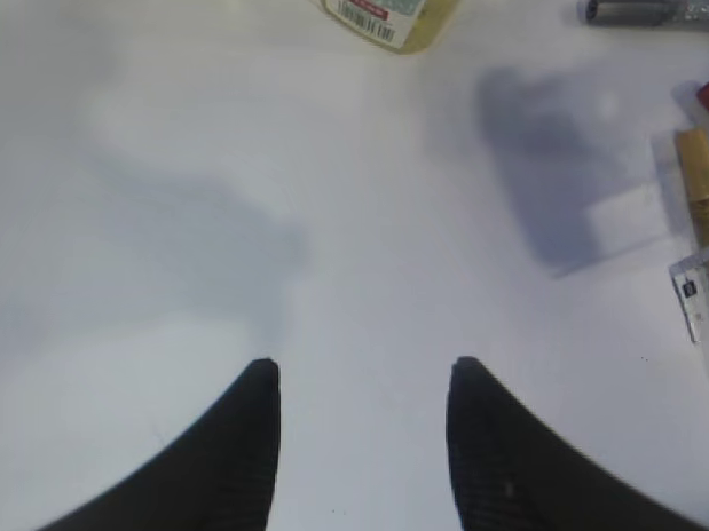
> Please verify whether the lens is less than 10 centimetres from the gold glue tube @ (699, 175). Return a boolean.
false
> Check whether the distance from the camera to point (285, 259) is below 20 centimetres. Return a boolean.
false
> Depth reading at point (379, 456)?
approx. 26.3 centimetres
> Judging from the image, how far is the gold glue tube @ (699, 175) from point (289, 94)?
approx. 18.9 centimetres
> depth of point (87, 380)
approx. 25.5 centimetres
